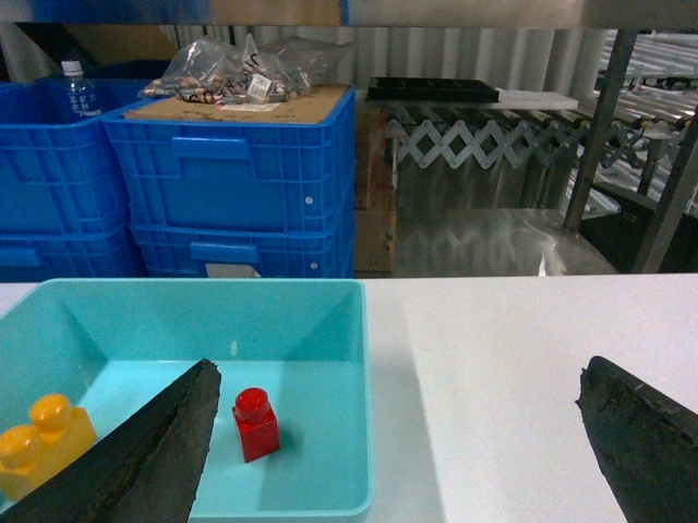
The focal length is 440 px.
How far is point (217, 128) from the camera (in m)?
0.584
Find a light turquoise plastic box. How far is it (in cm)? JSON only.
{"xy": [105, 342], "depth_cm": 46.3}
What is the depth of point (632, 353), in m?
0.512
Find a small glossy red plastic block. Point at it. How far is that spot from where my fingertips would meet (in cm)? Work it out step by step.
Where the fingertips would meet: pixel (394, 371), depth ~ 10.1 cm
Small glossy red plastic block: pixel (255, 418), depth ~ 35.3 cm
Ahead = object depth - fingertip depth = 35.3 - 10.1 = 25.2 cm
Right of the fingertips ~ -8.9 cm
Down from the fingertips ~ 9.6 cm
Straight-line distance = sqrt(ahead**2 + right**2 + down**2) = sqrt(25.2**2 + (-8.9)**2 + 9.6**2) = 28.4 cm
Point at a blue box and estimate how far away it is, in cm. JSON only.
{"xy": [224, 177], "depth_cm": 61.7}
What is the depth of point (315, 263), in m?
0.673
